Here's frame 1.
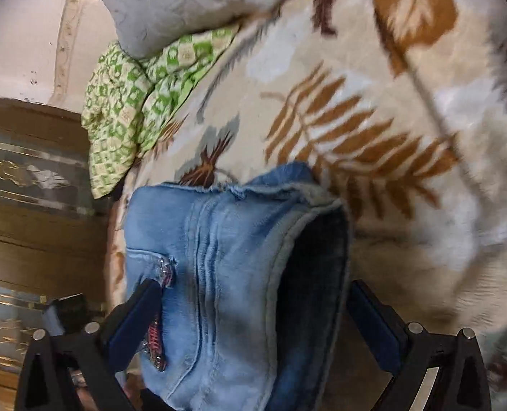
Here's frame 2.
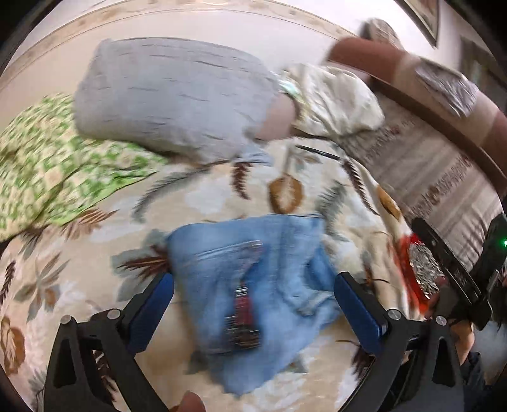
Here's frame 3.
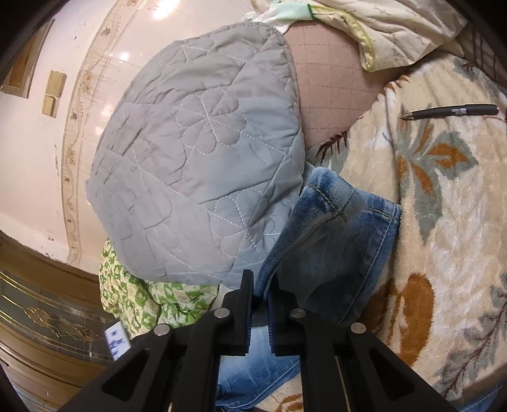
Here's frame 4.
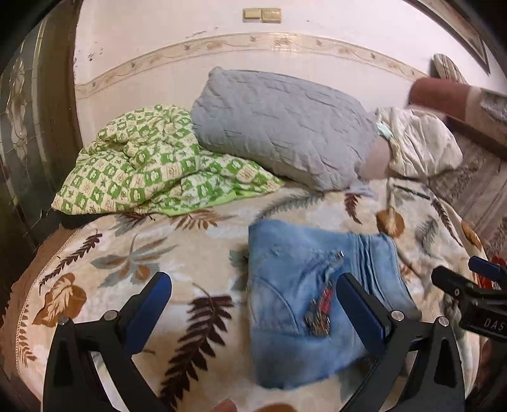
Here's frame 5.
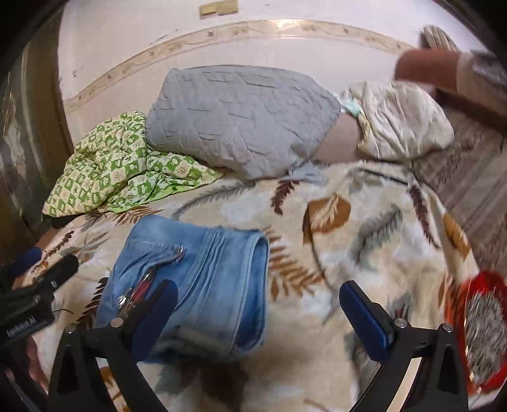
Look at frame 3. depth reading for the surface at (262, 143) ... 19.2 cm
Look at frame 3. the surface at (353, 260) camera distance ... 16.7 cm
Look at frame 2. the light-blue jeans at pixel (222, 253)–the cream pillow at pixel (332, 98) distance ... 68.4 cm
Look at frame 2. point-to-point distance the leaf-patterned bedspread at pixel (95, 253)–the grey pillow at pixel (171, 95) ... 37.5 cm
